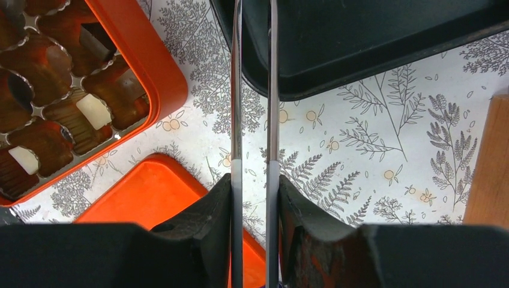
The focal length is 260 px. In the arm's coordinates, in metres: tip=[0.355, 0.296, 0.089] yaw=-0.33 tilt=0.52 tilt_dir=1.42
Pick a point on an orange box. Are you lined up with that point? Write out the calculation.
Orange box: pixel (119, 14)
Going straight down, the gripper lands at: (266, 133)
Gap right in the picture ~ -0.091 m
Gap up in the picture ~ 0.093 m
Picture right, in the arm's axes = (cos(yaw), sin(yaw)) = (cos(-0.33), sin(-0.33)) = (0.946, -0.324)
Picture up, in the arm's axes = (-sin(yaw), cos(yaw)) = (0.324, 0.946)
Move = gap right * picture right + gap up * picture up = -0.091 * (0.946, -0.324) + 0.093 * (0.324, 0.946) = (-0.056, 0.117) m
Goal = tip + move = (0.355, 0.296) + (-0.056, 0.117) = (0.299, 0.413) m
Length of the move = sqrt((-0.056)**2 + 0.117**2) = 0.130 m
Lined up (within 0.02 m)? 0.130 >= 0.02, so no
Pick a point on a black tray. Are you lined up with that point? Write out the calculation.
Black tray: pixel (349, 39)
Going straight down, the gripper lands at: (266, 133)
Gap right in the picture ~ 0.062 m
Gap up in the picture ~ 0.076 m
Picture right, in the arm's axes = (cos(yaw), sin(yaw)) = (cos(-0.33), sin(-0.33)) = (0.946, -0.324)
Picture up, in the arm's axes = (-sin(yaw), cos(yaw)) = (0.324, 0.946)
Move = gap right * picture right + gap up * picture up = 0.062 * (0.946, -0.324) + 0.076 * (0.324, 0.946) = (0.083, 0.052) m
Goal = tip + move = (0.355, 0.296) + (0.083, 0.052) = (0.438, 0.348) m
Length of the move = sqrt(0.083**2 + 0.052**2) = 0.098 m
Lined up (within 0.02 m)? 0.098 >= 0.02, so no
